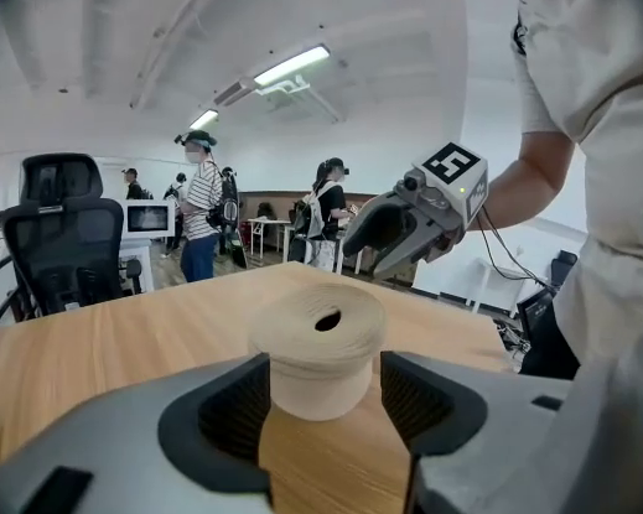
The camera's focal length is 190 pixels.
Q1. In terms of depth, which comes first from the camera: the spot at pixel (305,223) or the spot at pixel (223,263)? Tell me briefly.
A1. Looks like the spot at pixel (305,223).

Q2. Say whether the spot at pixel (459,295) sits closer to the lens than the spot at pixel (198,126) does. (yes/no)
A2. Yes.

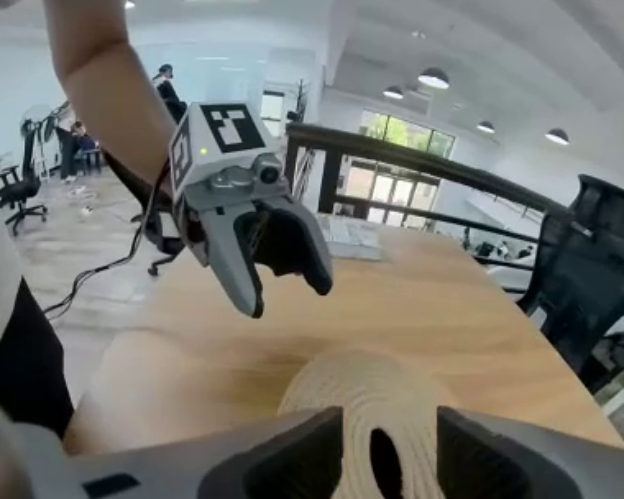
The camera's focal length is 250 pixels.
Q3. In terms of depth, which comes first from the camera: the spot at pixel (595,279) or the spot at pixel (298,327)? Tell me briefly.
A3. Looks like the spot at pixel (298,327).

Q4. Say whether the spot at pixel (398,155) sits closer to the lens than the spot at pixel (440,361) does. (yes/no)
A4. No.

